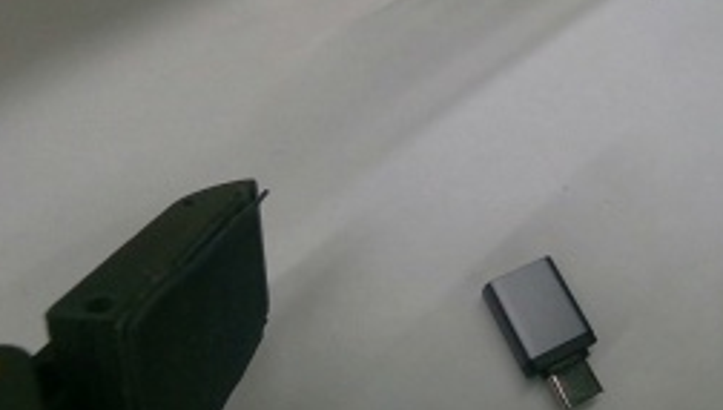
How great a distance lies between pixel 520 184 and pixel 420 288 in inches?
1.24

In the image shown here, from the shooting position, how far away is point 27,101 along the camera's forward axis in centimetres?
13.8

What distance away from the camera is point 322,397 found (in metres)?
0.112

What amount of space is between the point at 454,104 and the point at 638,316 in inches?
2.35

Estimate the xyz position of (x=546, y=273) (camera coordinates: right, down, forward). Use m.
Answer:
(0.035, 0.013, 0.115)

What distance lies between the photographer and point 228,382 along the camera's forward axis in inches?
3.33

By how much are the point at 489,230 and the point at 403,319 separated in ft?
0.083

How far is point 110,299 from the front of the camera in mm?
66

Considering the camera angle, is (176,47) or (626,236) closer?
(626,236)

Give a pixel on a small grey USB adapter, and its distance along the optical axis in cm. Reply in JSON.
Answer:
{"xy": [540, 328], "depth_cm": 11.1}

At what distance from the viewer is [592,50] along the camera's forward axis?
0.146 metres

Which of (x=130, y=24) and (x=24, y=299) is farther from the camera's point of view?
(x=130, y=24)

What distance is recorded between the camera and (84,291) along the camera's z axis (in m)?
0.068

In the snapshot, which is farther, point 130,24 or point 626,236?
point 130,24

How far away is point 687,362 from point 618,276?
2.0cm

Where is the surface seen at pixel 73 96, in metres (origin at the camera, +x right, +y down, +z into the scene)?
(-0.060, -0.023, 0.139)

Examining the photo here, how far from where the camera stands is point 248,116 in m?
0.137

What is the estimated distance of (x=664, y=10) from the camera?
0.497 feet
